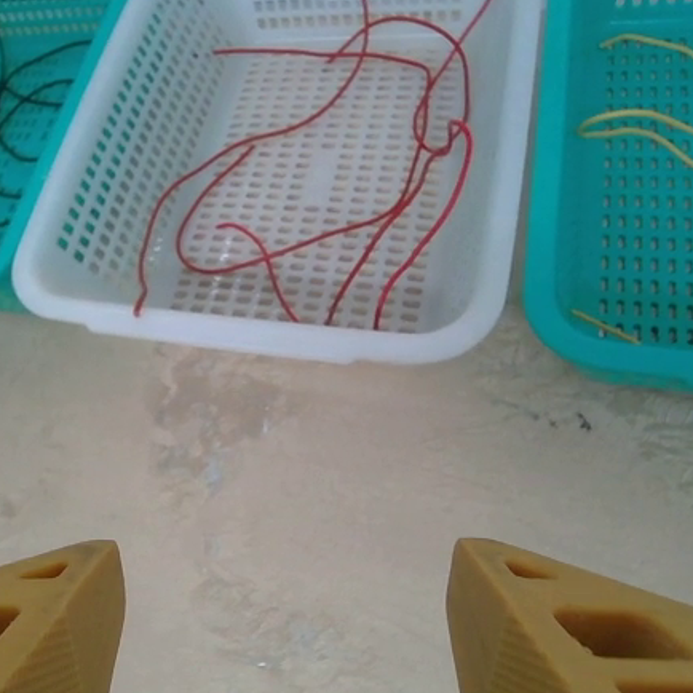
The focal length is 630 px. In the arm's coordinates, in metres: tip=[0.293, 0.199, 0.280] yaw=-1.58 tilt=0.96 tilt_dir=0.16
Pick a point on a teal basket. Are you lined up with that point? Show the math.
Teal basket: at (639, 243)
Where the gripper would land if it went straight down: (407, 638)
Error right in the picture ≈ 0.159 m
Error up in the picture ≈ 0.217 m
Picture right, in the arm's axes = (cos(yaw), sin(yaw)) = (cos(-1.58), sin(-1.58)) = (-0.009, -1.000)
Picture up, in the arm's axes = (-sin(yaw), cos(yaw)) = (1.000, -0.009)
Move = error right × picture right + error up × picture up = 0.159 × (-0.009, -1.000) + 0.217 × (1.000, -0.009) = (0.216, -0.161) m
Goal = tip + move = (0.293, 0.199) + (0.216, -0.161) = (0.509, 0.038) m
Length of the move = √(0.216² + (-0.161)²) = 0.269 m
Lined up (within 0.02 m)? 0.269 ≥ 0.02, so no
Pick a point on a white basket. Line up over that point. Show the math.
White basket: at (163, 106)
Where the gripper would land if it went straight down: (407, 638)
Error right in the picture ≈ -0.139 m
Error up in the picture ≈ 0.343 m
Picture right, in the arm's axes = (cos(yaw), sin(yaw)) = (cos(-1.58), sin(-1.58)) = (-0.009, -1.000)
Picture up, in the arm's axes = (-sin(yaw), cos(yaw)) = (1.000, -0.009)
Move = error right × picture right + error up × picture up = -0.139 × (-0.009, -1.000) + 0.343 × (1.000, -0.009) = (0.344, 0.136) m
Goal = tip + move = (0.293, 0.199) + (0.344, 0.136) = (0.637, 0.335) m
Length of the move = √(0.344² + 0.136²) = 0.370 m
Lined up before the move (within 0.02 m)? 0.370 ≥ 0.02, so no
